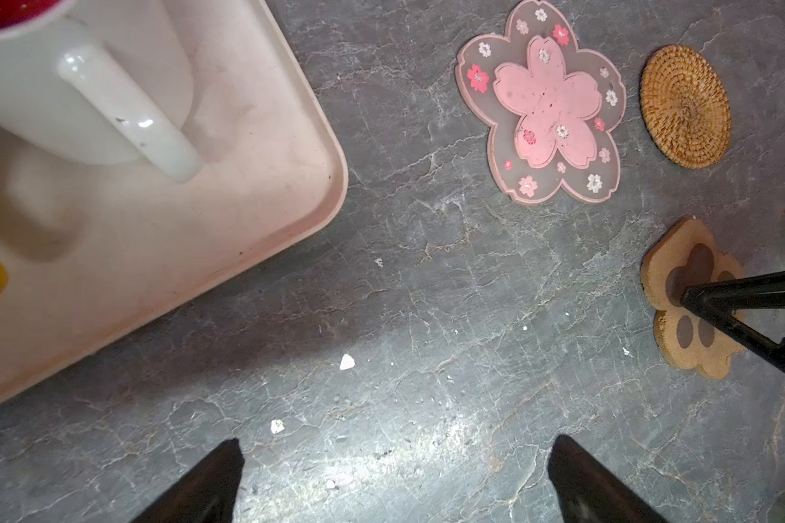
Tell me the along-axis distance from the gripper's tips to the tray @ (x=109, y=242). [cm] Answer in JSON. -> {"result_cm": 8.5}
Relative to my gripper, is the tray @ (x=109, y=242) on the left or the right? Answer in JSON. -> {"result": "left"}
